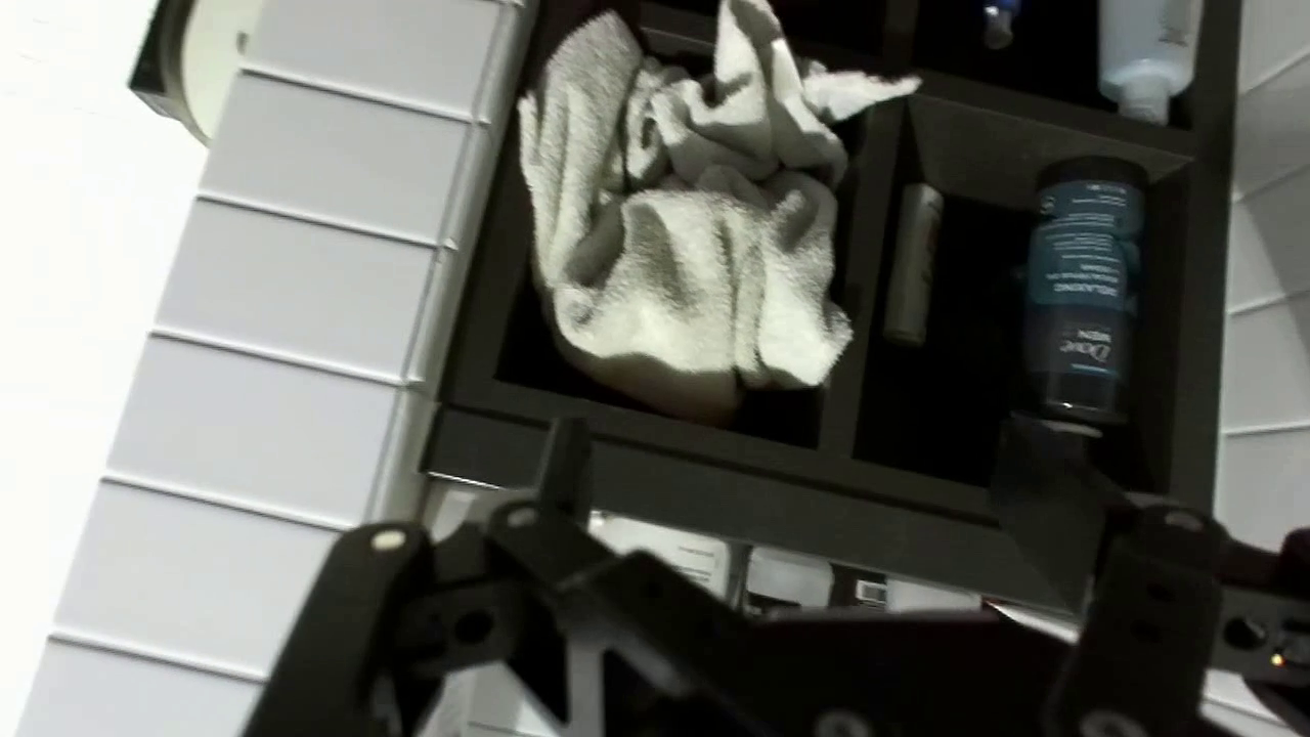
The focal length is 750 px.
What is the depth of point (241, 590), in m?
0.36
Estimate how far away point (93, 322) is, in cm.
63.1
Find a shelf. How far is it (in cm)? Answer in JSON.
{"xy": [736, 492], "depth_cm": 41.3}
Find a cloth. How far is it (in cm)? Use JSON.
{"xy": [674, 267], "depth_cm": 41.8}
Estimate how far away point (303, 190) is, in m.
0.39
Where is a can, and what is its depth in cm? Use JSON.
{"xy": [1080, 267], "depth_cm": 47.1}
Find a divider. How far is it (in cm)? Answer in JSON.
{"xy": [867, 288], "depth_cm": 44.5}
